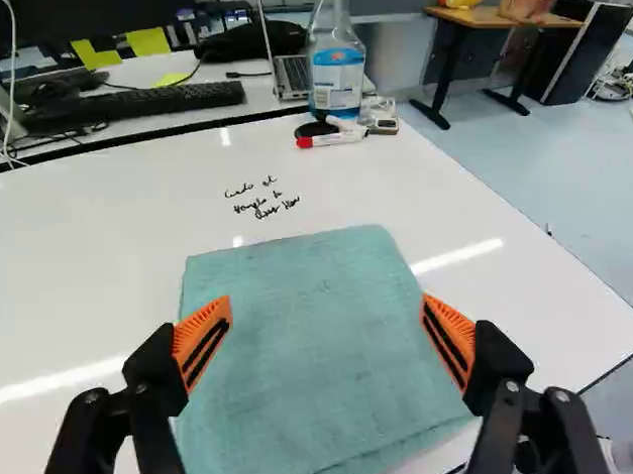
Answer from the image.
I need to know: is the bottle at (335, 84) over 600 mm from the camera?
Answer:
No.
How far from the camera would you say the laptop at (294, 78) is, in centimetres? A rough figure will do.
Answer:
62 cm.
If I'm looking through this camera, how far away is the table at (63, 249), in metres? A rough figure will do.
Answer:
0.31 m.
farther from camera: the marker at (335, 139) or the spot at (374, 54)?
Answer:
The spot at (374, 54).
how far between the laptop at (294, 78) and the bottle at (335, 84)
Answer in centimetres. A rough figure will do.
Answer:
21 cm.
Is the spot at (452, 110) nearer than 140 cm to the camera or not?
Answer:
No.
